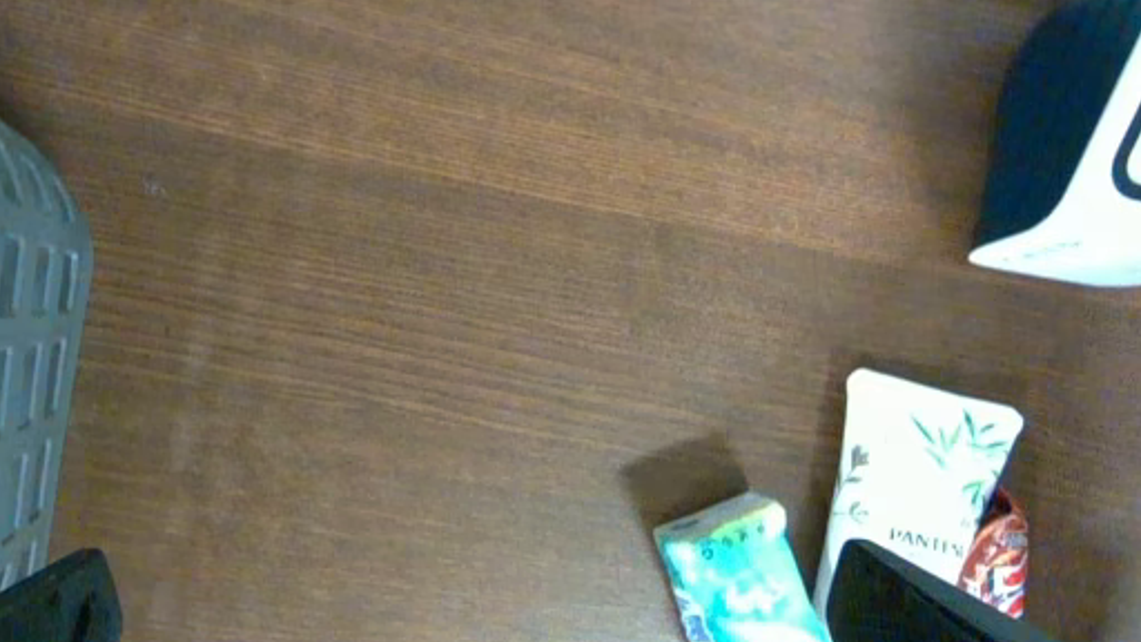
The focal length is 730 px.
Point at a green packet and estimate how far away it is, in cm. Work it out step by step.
Location: (756, 631)
Opposite edges: (682, 617), (797, 576)
Apparent size = √((797 − 682)² + (617 − 576)²) = 122 px
True size ≈ 5.1 cm
Distance = focal length × true size ÷ apparent size = 730 × 5.1 ÷ 122 = 30.5 cm
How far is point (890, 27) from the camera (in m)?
0.338
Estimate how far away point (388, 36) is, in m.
0.316
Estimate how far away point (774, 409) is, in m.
0.335
